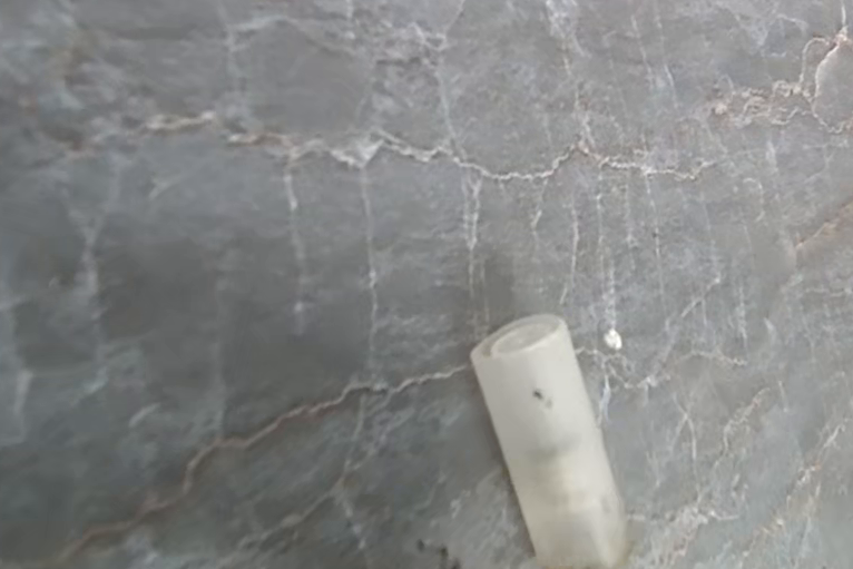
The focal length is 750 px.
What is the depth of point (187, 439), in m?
0.085
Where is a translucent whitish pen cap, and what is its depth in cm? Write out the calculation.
Position in the image: (527, 370)
Endpoints: (507, 465), (600, 435)
Span in the image = sqrt((600 - 507)^2 + (465 - 435)^2) = 98 px
Actual span ≈ 1.4 cm
Distance from the camera = focal length * actual span / span in the image = 750 * 1.4 / 98 = 10.7 cm
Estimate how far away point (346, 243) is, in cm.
10.2
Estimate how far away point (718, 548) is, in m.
0.155
